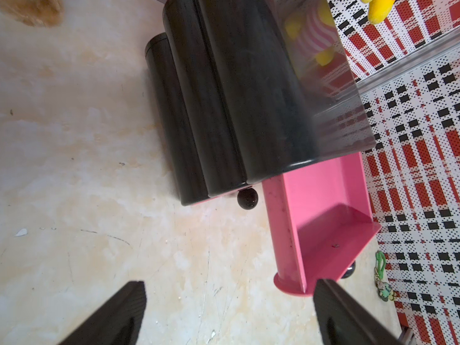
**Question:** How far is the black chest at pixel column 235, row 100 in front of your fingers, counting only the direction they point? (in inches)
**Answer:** 4.2 in

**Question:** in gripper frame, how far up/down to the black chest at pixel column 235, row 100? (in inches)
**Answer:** 2.4 in up

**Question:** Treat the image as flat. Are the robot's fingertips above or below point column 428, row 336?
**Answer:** above

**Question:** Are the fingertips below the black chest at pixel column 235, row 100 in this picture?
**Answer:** yes

